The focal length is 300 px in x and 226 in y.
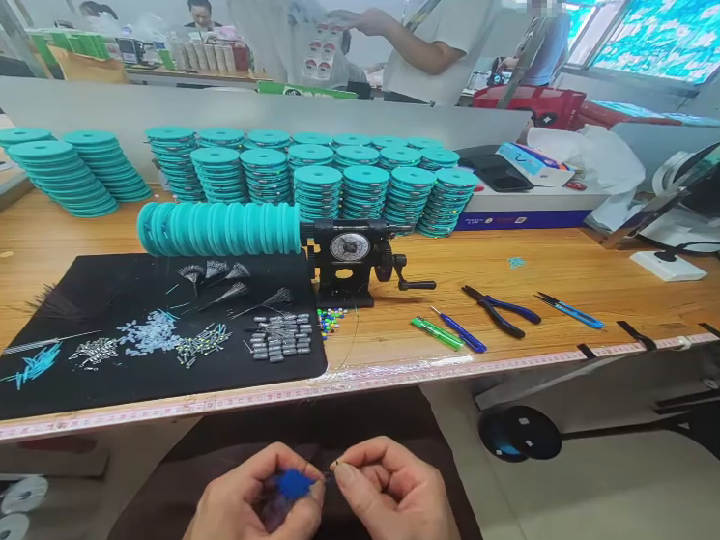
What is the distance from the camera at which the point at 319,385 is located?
1.187 ft

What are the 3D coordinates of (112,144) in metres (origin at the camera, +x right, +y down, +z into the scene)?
(-0.445, -0.301, 0.518)

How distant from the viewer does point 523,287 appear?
1.779 feet

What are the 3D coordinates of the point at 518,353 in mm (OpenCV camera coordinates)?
(217, 150, 432)

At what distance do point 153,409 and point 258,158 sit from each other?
0.487 m

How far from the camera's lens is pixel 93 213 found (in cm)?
57.0

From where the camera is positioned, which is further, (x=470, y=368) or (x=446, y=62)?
(x=446, y=62)

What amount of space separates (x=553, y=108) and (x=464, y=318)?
1022 millimetres

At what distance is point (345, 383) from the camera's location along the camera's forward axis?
36.9cm

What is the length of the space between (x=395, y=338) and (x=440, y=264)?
0.739 ft

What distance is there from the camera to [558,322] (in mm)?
484

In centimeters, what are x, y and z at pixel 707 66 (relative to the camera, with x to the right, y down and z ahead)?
(190.9, -148.6, 160.1)

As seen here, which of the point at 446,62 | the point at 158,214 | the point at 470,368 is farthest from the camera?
the point at 446,62

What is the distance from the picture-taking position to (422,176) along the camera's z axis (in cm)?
53.0

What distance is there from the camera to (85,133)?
1.659 ft

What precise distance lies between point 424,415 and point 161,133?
2.623 ft

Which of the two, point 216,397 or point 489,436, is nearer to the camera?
point 216,397

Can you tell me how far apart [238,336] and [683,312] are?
2.431 ft

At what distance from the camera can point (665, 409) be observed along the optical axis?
49.30 inches

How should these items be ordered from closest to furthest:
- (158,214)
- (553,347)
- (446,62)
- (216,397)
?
(158,214) < (216,397) < (553,347) < (446,62)

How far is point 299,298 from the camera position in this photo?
17.72 inches

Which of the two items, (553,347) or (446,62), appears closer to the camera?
(553,347)

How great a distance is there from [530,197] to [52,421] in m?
0.833
